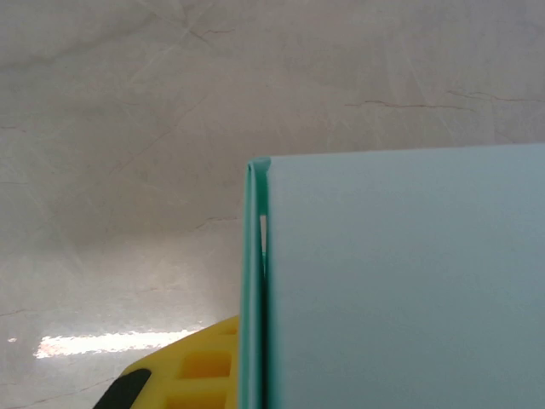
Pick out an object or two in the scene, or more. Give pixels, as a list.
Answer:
- card [400, 281]

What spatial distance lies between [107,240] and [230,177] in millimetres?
47

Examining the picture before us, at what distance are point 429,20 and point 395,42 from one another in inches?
0.79

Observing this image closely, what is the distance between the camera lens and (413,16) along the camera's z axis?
0.448 feet

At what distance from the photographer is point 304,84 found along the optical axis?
12.5cm

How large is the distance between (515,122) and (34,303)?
22.8 centimetres

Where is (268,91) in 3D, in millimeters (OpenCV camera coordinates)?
(0, -41, 121)

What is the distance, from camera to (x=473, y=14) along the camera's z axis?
14.8 centimetres

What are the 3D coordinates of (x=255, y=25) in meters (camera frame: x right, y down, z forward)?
(-0.004, -0.062, 0.114)

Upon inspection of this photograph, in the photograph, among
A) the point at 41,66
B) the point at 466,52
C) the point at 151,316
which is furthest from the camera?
the point at 466,52

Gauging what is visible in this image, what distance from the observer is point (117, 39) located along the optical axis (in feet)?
0.328

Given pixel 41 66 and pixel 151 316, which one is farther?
pixel 151 316

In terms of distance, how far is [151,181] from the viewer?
4.43 inches

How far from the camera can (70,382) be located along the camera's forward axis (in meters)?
0.117

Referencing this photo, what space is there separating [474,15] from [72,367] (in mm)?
217

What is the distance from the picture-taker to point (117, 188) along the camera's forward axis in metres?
0.109

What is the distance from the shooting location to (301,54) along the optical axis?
0.122 m

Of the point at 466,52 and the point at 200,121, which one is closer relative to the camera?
the point at 200,121
